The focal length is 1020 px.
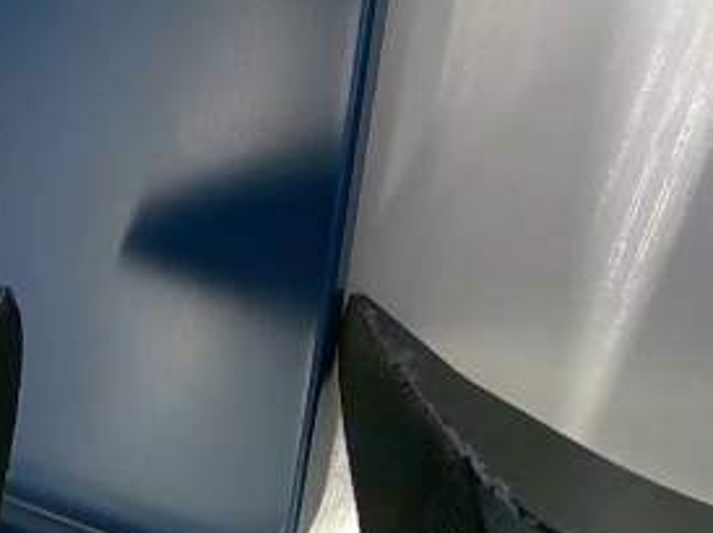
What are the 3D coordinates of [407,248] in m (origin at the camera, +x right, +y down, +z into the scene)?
(0.007, -0.003, 0.145)

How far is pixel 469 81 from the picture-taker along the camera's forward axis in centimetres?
13.6

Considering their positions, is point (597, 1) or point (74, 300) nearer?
point (597, 1)

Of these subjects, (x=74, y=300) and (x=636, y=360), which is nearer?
(x=636, y=360)

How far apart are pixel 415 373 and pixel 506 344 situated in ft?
0.115

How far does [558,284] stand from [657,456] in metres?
0.027

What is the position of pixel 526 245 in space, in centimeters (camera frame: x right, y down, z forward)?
(2.2, -0.3, 14.1)

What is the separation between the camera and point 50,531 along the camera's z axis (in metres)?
0.180

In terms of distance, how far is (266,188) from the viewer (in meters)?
0.149

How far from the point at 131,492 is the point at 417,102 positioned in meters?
0.085

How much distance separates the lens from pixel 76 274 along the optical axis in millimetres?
163

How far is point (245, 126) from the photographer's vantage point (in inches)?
5.76

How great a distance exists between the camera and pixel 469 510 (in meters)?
0.084

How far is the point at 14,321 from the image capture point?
13.4 centimetres

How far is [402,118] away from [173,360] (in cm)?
5.6

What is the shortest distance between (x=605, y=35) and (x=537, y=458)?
2.38 inches

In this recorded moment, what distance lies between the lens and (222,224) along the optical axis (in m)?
0.153

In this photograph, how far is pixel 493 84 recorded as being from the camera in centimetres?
13.5

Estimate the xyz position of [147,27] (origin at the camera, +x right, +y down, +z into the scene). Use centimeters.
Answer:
(-3.1, -3.5, 14.6)

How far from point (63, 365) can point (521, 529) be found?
11.3cm

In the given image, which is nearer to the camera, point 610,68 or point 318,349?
point 610,68
